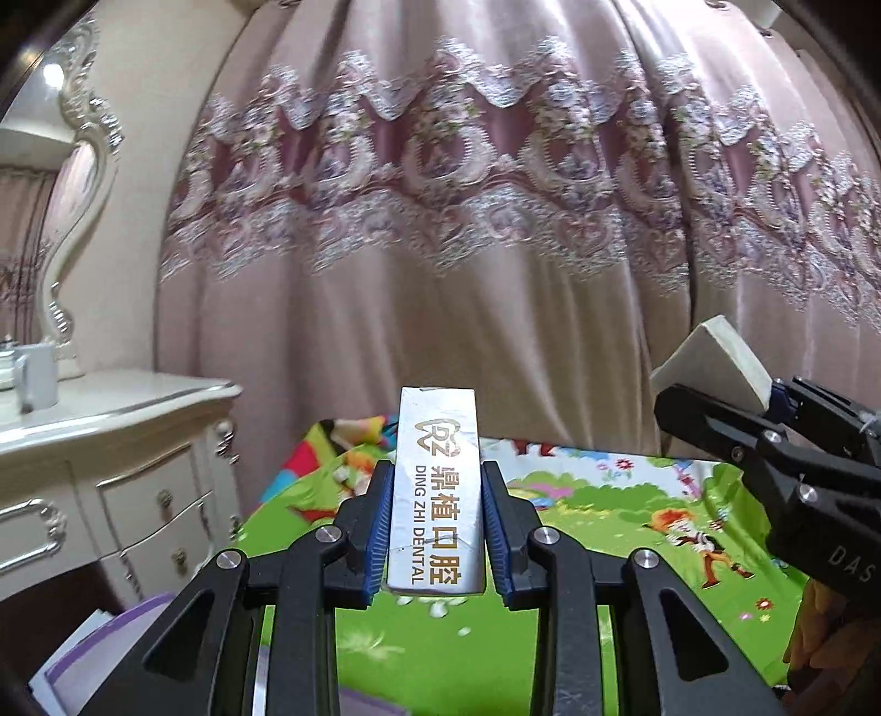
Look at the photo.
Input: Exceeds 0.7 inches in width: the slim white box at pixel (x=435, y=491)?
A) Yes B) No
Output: A)
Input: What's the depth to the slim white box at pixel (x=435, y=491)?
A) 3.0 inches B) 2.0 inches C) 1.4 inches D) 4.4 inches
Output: D)
